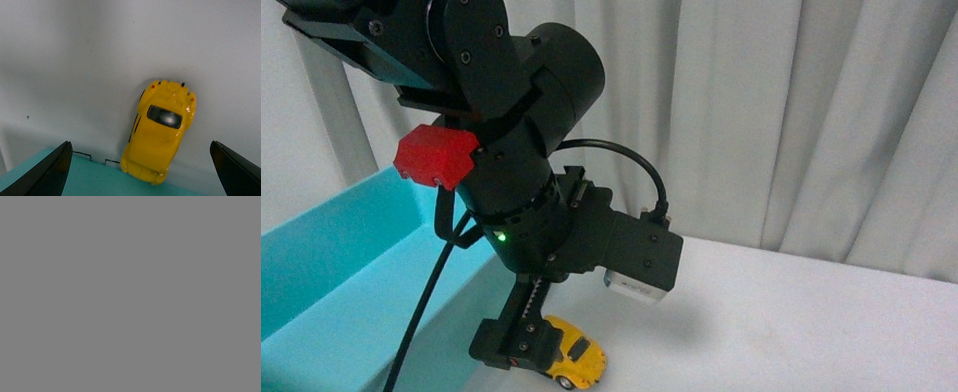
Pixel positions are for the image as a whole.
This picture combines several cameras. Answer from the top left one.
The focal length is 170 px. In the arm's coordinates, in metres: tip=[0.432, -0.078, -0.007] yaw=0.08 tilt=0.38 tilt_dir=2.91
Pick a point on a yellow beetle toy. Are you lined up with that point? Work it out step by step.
Yellow beetle toy: pixel (160, 134)
Where the gripper would land: (148, 121)
Offset right in the image ≈ 0.009 m
Offset up in the image ≈ -0.007 m
Image right, in the arm's axes = (cos(yaw), sin(yaw)) = (cos(0.08), sin(0.08)) = (0.997, 0.080)
Image up, in the arm's axes = (-sin(yaw), cos(yaw)) = (-0.080, 0.997)
Move = offset right * image right + offset up * image up = 0.009 * (0.997, 0.080) + (-0.007) * (-0.080, 0.997) = (0.010, -0.006) m
Target = tip + move = (0.432, -0.078) + (0.010, -0.006) = (0.442, -0.084) m
Distance to move = sqrt(0.010^2 + (-0.006)^2) = 0.012 m
Lined up (within 0.02 m)? 0.012 < 0.02, so yes
